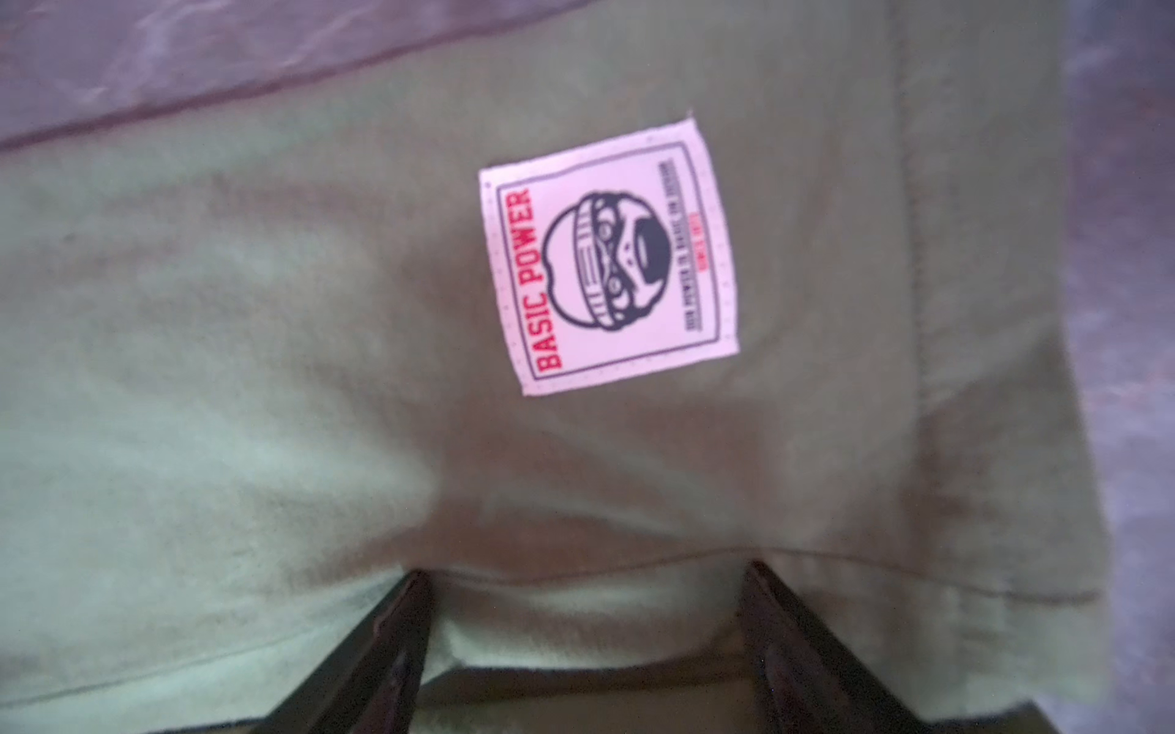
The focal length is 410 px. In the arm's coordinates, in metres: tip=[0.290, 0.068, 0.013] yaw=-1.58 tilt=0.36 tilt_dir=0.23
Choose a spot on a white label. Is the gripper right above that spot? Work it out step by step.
White label: pixel (606, 222)
Where the gripper would land: (575, 592)
Error right in the image: about 0.006 m
Error up in the image: about 0.077 m
Image right, in the arm's axes = (cos(yaw), sin(yaw)) = (cos(-1.58), sin(-1.58)) = (-0.009, -1.000)
Image up, in the arm's axes = (-sin(yaw), cos(yaw)) = (1.000, -0.009)
Move = error right * image right + error up * image up = 0.006 * (-0.009, -1.000) + 0.077 * (1.000, -0.009) = (0.077, -0.007) m
Target = tip + move = (0.290, 0.068) + (0.077, -0.007) = (0.367, 0.061) m
Distance to move = sqrt(0.077^2 + (-0.007)^2) = 0.077 m
Lined up (within 0.02 m)? 0.077 >= 0.02, so no
